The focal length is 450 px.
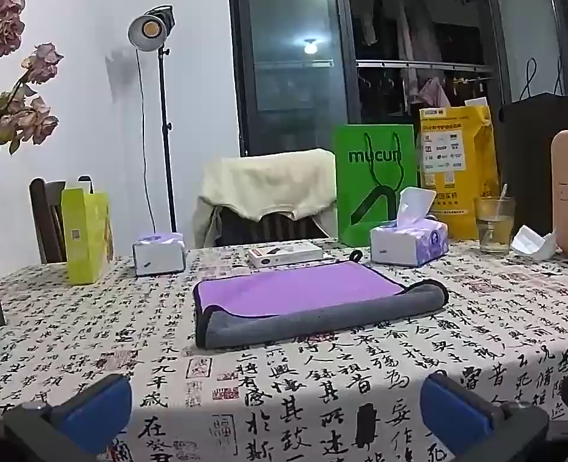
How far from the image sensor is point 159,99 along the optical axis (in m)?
2.090

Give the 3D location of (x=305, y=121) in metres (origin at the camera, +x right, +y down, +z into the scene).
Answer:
(0.125, -0.623, 2.540)

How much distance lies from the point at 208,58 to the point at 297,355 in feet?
7.077

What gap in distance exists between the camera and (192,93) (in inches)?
89.30

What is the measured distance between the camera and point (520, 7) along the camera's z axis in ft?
8.256

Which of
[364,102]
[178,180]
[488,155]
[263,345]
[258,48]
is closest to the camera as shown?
[263,345]

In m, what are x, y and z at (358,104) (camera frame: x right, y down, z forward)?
(0.422, -0.723, 2.506)

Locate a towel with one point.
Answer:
[304,302]

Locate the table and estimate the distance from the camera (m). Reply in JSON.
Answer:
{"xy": [492, 365], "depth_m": 0.362}

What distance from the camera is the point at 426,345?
423 millimetres

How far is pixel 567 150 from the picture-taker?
69.6 cm

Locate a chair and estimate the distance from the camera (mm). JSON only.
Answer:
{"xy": [267, 200], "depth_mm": 1827}

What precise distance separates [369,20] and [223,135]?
204.2cm

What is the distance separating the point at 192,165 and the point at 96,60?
2.422 feet

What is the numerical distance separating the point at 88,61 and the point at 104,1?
1.395ft

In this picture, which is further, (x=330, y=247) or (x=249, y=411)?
(x=330, y=247)

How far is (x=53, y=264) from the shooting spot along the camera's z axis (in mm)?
1050

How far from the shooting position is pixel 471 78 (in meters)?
3.320

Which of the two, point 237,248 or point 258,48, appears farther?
point 258,48

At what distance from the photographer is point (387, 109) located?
344.3 centimetres
